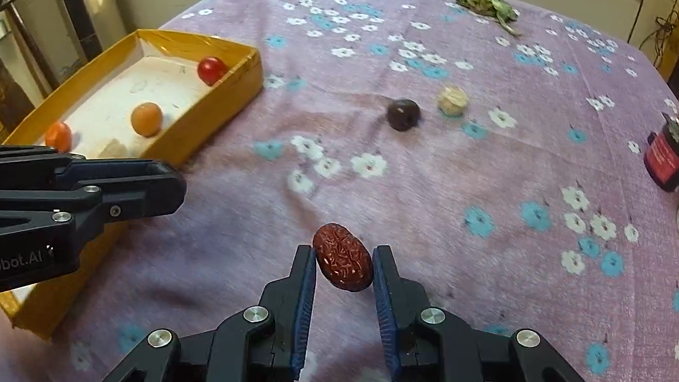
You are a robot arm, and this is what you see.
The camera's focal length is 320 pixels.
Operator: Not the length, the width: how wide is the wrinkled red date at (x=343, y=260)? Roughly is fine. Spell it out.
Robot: two centimetres
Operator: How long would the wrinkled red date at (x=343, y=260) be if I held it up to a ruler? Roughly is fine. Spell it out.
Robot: three centimetres
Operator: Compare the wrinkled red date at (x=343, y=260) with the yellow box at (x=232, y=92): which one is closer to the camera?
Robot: the wrinkled red date
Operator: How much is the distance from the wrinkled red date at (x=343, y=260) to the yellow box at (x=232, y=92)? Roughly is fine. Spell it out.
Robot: twenty centimetres
